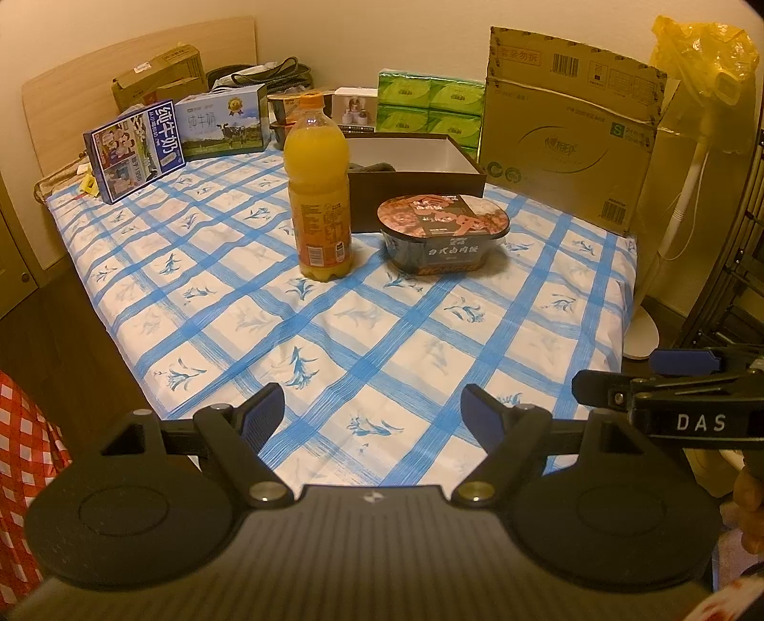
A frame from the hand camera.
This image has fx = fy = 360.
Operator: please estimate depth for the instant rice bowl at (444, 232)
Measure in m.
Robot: It's about 0.488 meters away.
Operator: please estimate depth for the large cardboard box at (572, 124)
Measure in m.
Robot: It's about 0.599 meters away.
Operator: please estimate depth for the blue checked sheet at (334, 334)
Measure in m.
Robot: It's about 0.458 meters away.
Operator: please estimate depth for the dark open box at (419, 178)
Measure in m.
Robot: It's about 0.571 meters away.
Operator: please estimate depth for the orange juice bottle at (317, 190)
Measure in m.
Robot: It's about 0.447 meters away.
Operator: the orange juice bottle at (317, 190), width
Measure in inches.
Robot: About 3.3 inches, judging by the image.
